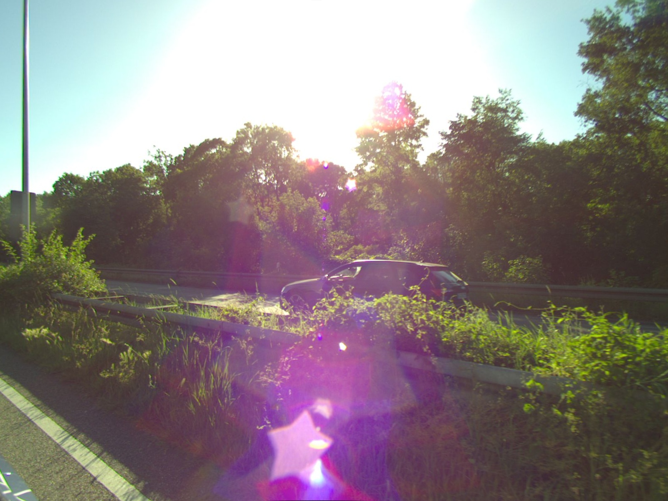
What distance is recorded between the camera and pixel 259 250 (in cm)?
2489

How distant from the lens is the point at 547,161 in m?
26.8

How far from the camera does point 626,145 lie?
20.4m

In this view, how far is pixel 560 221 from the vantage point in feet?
85.0

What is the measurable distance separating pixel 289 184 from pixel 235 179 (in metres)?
14.9

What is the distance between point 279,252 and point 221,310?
13.1 meters

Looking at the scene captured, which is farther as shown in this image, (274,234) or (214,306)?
(274,234)

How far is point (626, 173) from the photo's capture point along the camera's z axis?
71.5 feet

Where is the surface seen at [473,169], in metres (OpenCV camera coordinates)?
(9.42, -5.34, 28.61)

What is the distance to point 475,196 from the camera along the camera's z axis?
1093 inches

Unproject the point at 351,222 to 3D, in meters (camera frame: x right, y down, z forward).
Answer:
(3.11, -4.91, 76.41)

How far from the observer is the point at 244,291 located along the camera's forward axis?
19264 mm

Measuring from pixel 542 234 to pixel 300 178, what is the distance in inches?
2238

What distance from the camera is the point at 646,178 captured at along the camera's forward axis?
64.9ft

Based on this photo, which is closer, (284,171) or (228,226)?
(228,226)

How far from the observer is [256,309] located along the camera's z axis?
40.9 ft

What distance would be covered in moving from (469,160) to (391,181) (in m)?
15.2

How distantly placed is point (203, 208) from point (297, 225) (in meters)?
5.92

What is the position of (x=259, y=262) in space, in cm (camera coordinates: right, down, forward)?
(-448, 70, 2479)

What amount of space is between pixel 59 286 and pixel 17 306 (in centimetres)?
121

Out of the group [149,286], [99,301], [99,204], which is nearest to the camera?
[99,301]

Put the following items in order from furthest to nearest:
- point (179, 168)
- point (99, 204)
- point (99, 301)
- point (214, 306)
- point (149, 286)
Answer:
point (179, 168) → point (99, 204) → point (149, 286) → point (214, 306) → point (99, 301)

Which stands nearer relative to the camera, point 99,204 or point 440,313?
point 440,313
